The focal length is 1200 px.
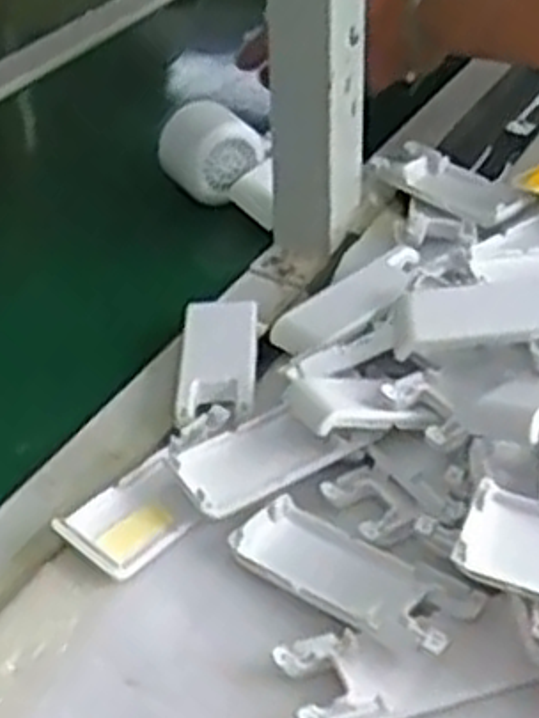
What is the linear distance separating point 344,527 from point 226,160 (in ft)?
1.007

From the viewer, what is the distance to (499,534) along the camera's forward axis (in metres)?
0.465

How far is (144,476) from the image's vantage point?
0.545 m

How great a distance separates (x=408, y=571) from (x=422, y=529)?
0.80 inches

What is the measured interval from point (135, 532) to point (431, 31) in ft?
1.424

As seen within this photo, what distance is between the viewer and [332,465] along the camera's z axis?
559mm

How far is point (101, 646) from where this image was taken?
482 millimetres

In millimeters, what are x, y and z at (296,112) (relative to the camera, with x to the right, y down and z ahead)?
(15, -137, 660)

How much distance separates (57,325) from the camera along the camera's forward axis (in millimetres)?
1138

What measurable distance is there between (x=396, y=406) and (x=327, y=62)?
0.202m

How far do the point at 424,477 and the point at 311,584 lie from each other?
2.97 inches

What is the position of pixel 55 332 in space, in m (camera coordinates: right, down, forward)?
(-0.203, -0.026, 1.133)

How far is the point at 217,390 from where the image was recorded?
594 mm

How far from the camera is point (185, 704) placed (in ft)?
1.522

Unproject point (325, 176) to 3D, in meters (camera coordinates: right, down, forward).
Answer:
(0.032, -0.104, 0.673)

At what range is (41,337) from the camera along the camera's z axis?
1.121 m

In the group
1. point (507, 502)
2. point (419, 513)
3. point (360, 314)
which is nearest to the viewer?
point (507, 502)

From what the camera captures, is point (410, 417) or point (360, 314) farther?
point (360, 314)

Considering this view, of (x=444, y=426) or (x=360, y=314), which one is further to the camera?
(x=360, y=314)

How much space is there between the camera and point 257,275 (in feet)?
2.308

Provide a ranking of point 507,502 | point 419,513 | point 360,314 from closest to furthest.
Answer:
point 507,502
point 419,513
point 360,314

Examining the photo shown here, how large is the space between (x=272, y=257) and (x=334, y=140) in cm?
7.8
